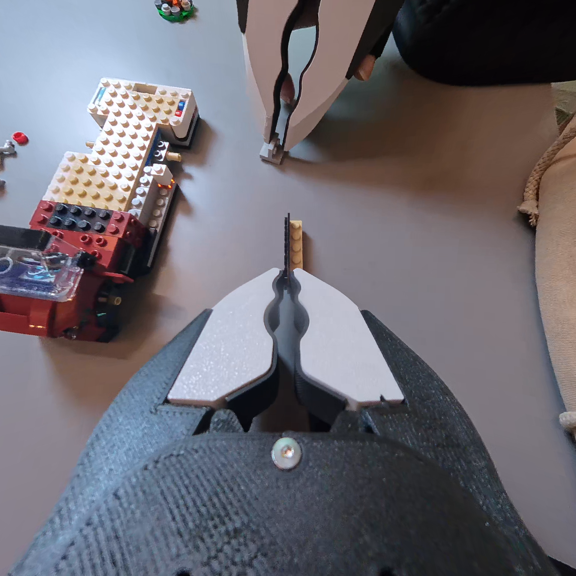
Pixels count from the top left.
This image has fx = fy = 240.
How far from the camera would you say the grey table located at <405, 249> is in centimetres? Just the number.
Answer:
16.6
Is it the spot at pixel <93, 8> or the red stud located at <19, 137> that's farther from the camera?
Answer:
spot at pixel <93, 8>
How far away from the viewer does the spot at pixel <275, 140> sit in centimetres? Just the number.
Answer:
17.6
